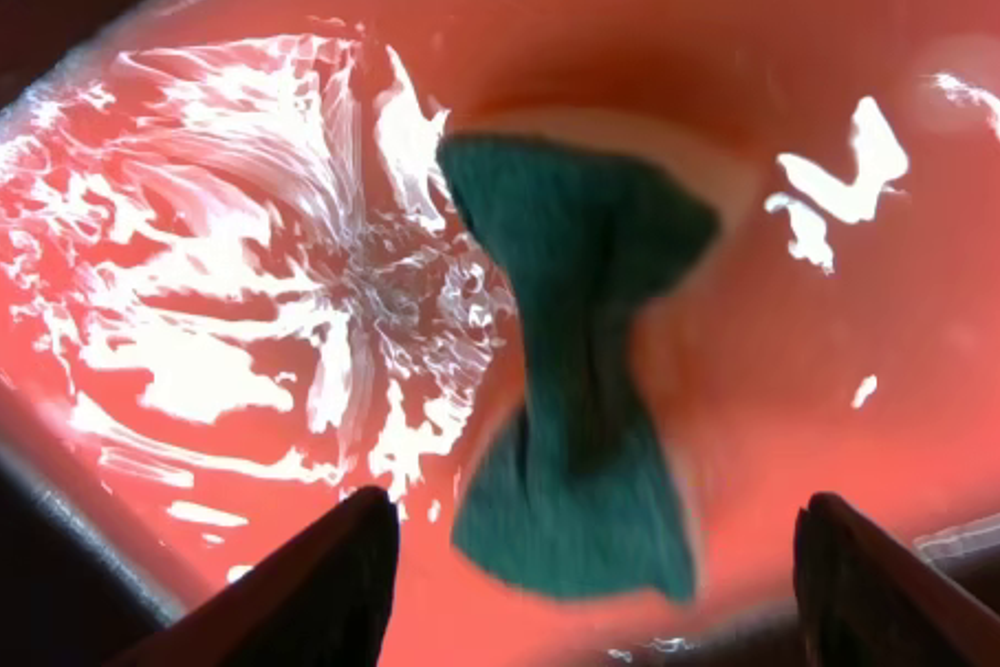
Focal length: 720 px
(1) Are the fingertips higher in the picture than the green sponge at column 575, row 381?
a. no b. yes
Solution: a
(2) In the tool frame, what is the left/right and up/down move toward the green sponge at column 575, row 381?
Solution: left by 3 millimeters and up by 0 millimeters
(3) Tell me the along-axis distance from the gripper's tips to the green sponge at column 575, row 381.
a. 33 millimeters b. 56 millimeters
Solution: a
